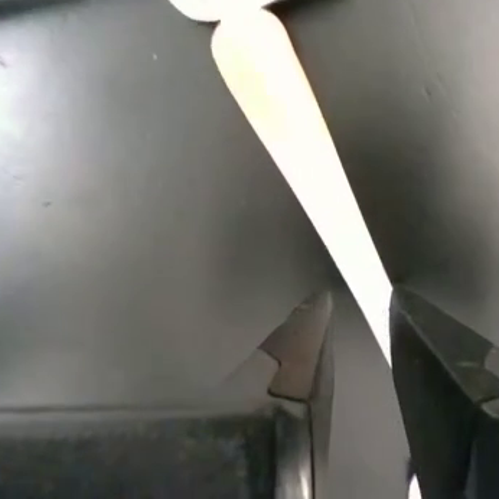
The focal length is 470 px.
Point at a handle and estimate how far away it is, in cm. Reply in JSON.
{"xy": [257, 59], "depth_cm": 11.5}
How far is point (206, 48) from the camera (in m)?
0.118
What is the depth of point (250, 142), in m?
0.121
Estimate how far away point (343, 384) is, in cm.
13.0
